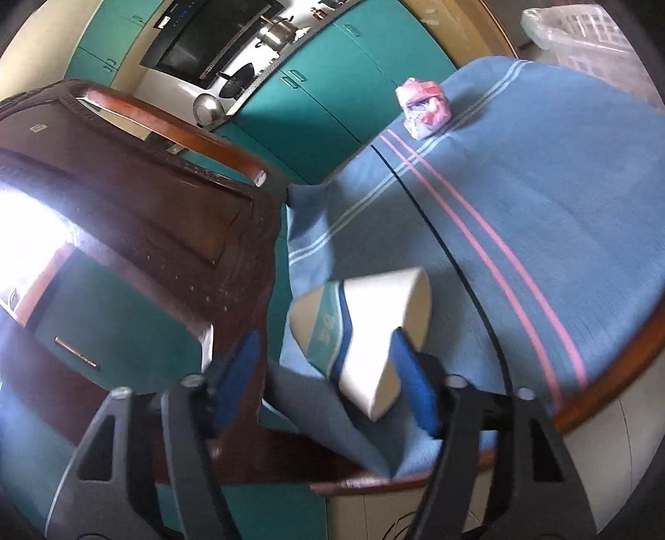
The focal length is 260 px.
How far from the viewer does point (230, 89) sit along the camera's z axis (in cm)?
124.5

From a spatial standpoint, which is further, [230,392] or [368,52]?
[368,52]

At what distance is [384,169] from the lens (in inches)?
11.31

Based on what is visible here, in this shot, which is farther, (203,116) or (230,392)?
(203,116)

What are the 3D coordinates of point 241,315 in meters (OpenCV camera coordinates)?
(-0.057, 0.034, 0.174)

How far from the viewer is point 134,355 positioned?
0.359m

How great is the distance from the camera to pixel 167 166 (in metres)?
0.231

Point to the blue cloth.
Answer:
(540, 216)

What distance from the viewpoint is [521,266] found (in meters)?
0.112

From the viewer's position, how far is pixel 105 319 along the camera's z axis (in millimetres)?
346

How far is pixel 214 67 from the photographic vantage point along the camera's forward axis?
1.304 meters

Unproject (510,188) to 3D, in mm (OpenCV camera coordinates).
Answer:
(134, -56, 139)

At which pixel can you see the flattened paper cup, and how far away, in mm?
(366, 332), 138 mm

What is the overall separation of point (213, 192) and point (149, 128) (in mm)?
196

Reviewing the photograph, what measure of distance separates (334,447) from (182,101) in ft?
7.363

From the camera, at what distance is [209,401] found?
0.224 feet

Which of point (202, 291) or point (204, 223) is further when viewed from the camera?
point (204, 223)

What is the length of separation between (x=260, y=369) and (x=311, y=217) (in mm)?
259

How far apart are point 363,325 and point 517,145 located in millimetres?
189
